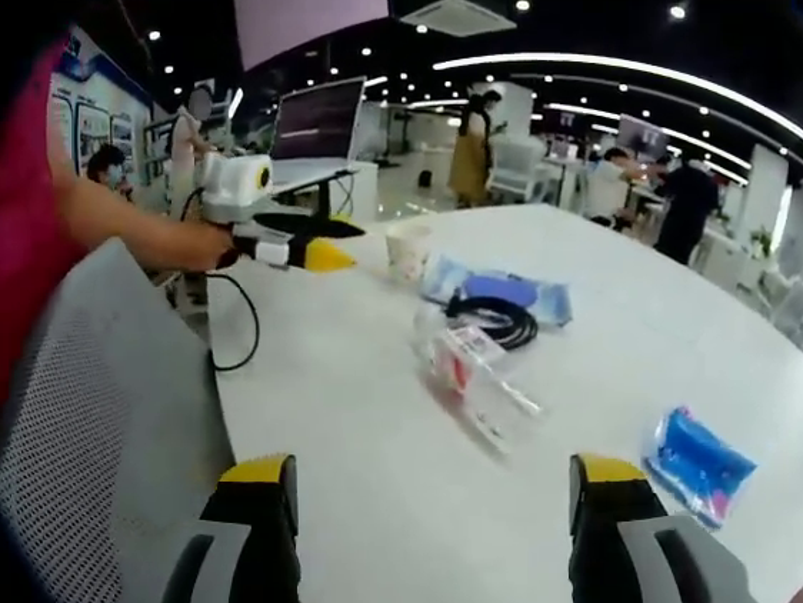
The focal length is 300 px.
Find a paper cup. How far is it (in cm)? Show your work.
Pixel: (405, 240)
Edge pixels: (387, 255), (427, 255)
Size in the image = 427 - 387 = 40 px
Real size ≈ 5.7 cm
Depth = focal length × real size / size in the image = 300 × 5.7 / 40 = 42.8 cm
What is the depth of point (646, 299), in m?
0.493
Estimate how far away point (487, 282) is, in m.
0.453
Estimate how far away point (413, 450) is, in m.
0.233
